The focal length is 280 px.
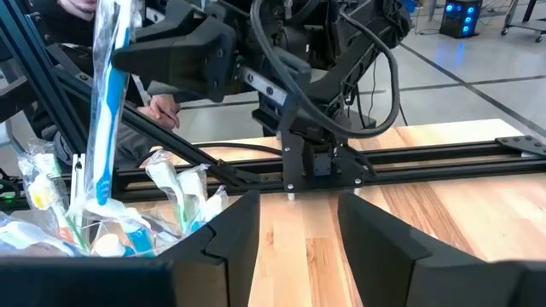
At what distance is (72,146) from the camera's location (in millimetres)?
413

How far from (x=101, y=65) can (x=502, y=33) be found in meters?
5.343

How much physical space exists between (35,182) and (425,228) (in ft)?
1.467

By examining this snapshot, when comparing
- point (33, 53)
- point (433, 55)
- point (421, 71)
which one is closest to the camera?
point (33, 53)

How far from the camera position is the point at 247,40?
217 millimetres

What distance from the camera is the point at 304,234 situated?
391 millimetres

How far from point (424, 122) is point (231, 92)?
2.440m

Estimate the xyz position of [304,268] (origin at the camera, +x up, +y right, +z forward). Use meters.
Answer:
(-0.143, 0.040, 0.348)

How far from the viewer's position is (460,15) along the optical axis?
392.4 centimetres

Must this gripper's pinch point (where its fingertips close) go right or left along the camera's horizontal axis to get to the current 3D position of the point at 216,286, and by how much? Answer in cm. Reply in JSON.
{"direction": "left", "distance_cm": 2.1}

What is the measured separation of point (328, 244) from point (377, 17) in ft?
1.143

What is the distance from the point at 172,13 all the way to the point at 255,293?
303mm

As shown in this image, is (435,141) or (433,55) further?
(433,55)

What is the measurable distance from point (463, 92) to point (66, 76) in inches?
124.07

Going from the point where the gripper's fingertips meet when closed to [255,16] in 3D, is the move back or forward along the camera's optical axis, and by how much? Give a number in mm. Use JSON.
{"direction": "forward", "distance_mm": 75}

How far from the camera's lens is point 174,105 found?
2.703 ft

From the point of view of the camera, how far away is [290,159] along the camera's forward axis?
48.4 cm

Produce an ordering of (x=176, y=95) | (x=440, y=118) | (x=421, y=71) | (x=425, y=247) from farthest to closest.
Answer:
(x=421, y=71)
(x=440, y=118)
(x=176, y=95)
(x=425, y=247)

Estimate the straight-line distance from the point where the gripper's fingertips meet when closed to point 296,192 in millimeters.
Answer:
335

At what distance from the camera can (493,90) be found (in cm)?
261.0

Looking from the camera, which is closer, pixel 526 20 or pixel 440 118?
pixel 440 118

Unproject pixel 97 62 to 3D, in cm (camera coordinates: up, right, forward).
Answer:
(5.8, -11.0, 17.3)

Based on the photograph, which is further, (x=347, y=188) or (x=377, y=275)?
(x=347, y=188)

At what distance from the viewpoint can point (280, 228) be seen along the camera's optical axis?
0.405 meters

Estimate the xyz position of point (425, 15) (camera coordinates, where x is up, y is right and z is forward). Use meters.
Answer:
(2.453, 2.694, 4.845)

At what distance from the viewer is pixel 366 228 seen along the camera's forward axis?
79mm

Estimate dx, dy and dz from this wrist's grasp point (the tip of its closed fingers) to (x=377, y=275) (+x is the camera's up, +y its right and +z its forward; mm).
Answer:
(-14, 17, -36)
